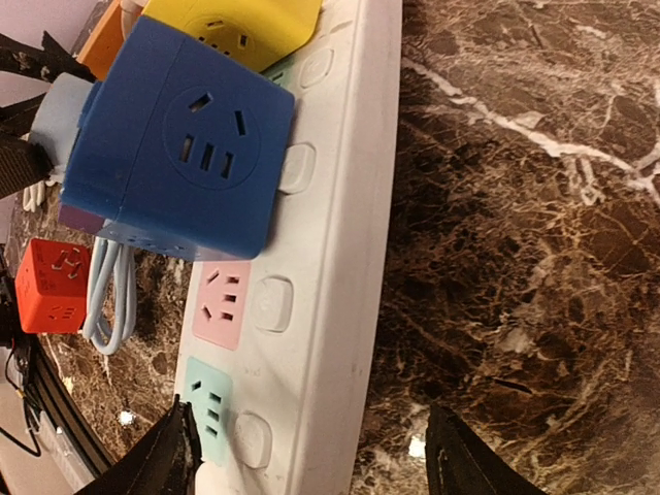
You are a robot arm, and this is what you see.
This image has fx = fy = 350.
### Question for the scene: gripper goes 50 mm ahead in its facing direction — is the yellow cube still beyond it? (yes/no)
yes

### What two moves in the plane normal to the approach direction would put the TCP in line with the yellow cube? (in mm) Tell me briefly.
Approximately 25 mm to the left and 111 mm up.

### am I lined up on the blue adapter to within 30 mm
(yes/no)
no

